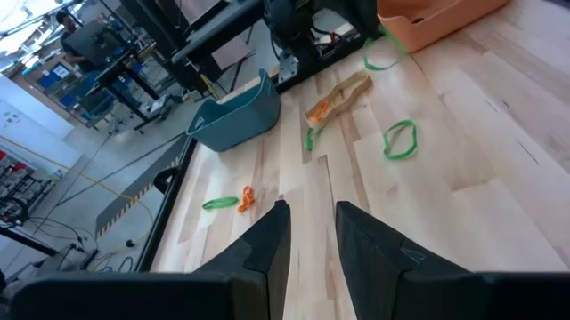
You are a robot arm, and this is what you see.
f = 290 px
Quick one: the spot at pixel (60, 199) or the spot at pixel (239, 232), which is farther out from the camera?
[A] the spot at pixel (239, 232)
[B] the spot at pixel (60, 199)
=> B
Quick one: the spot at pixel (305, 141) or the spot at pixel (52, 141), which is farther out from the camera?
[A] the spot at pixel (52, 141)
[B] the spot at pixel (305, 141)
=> A
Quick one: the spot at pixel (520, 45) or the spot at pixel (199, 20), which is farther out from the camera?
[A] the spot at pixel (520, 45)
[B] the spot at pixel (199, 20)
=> B
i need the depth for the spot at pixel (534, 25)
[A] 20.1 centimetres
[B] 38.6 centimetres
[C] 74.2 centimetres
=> B
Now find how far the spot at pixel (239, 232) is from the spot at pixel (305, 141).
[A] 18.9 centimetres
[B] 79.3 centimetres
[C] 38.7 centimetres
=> A
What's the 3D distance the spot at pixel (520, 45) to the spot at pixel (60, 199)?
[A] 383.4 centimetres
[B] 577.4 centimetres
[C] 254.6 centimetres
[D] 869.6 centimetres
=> B
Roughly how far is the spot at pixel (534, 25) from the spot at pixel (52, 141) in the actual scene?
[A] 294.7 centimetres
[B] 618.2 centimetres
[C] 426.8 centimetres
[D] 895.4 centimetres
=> B
